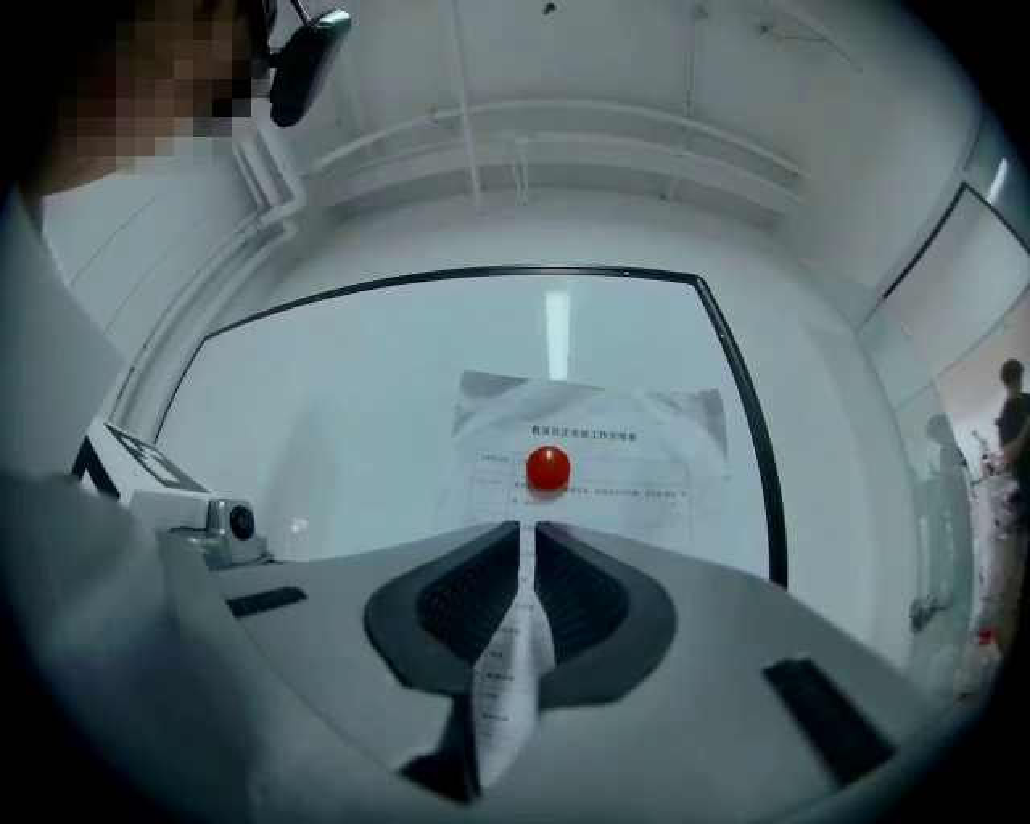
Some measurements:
**Looking at the magnet at (547, 469), how wide is it?
a: 2.9 centimetres
b: 5.9 centimetres**
a

**Work out how far the magnet at (547, 469) is from the camera's viewpoint.
a: 8.5 centimetres
b: 15.1 centimetres
c: 26.6 centimetres
d: 47.0 centimetres**
b

